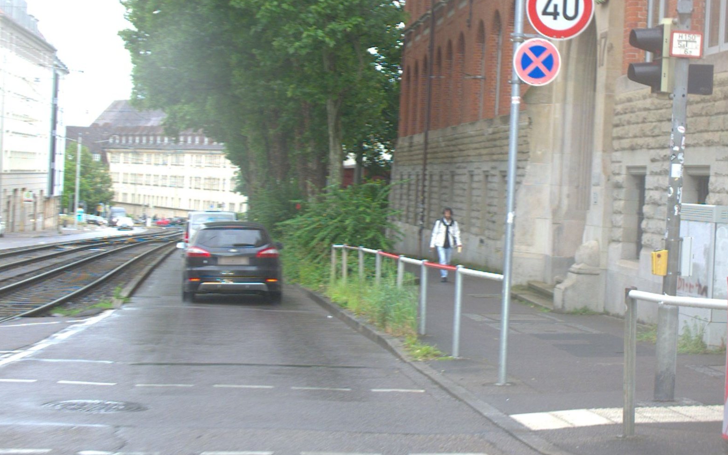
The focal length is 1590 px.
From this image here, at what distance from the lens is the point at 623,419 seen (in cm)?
1155

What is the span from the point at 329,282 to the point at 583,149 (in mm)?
7646

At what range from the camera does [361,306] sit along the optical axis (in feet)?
82.8

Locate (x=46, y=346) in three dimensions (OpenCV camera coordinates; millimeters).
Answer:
(-3523, 1308, 17629)

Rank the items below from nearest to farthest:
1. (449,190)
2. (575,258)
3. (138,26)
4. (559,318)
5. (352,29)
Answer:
(559,318)
(575,258)
(352,29)
(449,190)
(138,26)

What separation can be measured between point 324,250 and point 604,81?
414 inches

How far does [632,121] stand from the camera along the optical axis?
23.8 metres

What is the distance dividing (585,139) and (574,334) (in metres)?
8.22

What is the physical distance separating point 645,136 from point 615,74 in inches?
72.7

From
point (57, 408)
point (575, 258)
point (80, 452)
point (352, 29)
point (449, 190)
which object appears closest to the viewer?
point (80, 452)

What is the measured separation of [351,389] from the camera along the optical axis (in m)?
14.2

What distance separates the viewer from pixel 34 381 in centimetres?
1379

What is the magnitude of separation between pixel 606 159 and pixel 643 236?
4.45m

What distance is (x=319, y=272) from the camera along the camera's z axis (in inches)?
1333

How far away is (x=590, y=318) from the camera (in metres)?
23.1

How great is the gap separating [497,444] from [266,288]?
1708cm

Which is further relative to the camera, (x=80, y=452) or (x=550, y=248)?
(x=550, y=248)

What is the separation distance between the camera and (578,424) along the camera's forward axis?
11.4 meters

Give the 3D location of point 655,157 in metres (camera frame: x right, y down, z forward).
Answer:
(4.10, -0.99, 22.43)

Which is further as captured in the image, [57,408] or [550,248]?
[550,248]

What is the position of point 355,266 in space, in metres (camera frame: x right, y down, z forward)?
(-0.16, 0.72, 29.65)

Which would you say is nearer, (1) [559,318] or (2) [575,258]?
(1) [559,318]

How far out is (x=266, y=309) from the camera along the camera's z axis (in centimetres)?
2679
